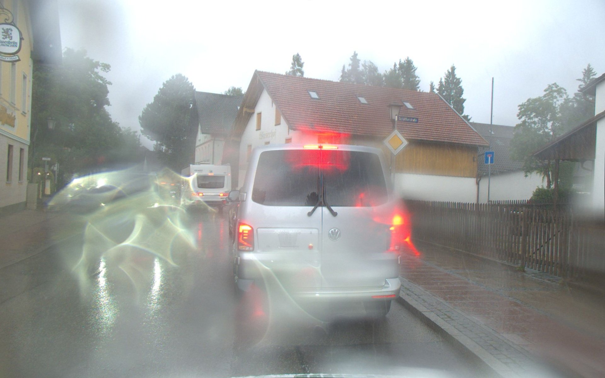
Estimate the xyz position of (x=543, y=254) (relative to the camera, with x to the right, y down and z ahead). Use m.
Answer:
(3.85, 1.06, 8.32)

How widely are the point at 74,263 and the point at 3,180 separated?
10272 mm

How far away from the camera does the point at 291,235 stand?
5.24 metres

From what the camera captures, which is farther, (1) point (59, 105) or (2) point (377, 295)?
(1) point (59, 105)

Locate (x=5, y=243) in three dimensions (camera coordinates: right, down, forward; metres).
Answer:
(-7.26, 1.32, 12.24)

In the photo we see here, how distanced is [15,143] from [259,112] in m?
21.2

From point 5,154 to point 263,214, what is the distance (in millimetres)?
16462

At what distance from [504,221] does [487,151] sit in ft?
53.9

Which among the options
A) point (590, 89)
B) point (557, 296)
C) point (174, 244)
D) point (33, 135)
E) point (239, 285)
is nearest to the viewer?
point (239, 285)

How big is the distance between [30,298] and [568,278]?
7.75m

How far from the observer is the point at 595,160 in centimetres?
2082

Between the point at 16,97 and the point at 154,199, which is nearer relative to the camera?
the point at 154,199

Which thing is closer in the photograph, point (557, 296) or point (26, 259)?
point (557, 296)

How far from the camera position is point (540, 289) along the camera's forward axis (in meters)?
7.21

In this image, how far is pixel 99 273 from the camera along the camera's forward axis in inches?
353

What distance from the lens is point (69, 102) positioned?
1103 inches

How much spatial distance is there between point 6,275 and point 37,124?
21197 mm

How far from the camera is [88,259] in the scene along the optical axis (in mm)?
10472

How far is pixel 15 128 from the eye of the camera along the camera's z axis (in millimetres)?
19720

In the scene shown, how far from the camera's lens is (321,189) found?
5282 mm

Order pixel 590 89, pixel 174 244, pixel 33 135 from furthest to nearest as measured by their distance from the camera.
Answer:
1. pixel 33 135
2. pixel 590 89
3. pixel 174 244

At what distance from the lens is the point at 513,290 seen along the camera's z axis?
7130 mm

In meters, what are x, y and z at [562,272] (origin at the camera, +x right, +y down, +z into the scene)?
(3.93, 1.27, 7.83)
